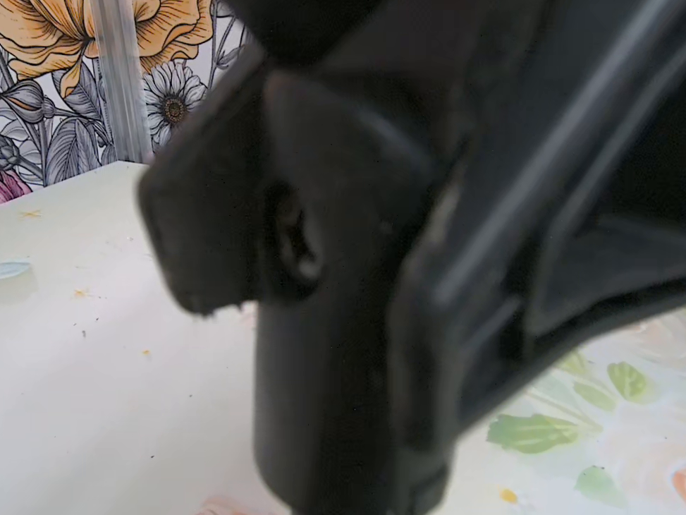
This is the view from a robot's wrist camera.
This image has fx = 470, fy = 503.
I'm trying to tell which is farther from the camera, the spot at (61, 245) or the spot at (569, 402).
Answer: The spot at (61, 245).
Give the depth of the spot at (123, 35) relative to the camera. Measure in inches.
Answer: ~27.3 in.
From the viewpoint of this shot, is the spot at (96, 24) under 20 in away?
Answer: No.
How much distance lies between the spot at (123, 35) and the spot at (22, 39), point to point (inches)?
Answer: ~5.7 in.
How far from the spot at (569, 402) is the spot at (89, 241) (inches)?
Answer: ~16.7 in.
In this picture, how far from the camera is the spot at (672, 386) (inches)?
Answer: ~11.6 in.
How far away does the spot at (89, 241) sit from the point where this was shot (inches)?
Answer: ~17.7 in.
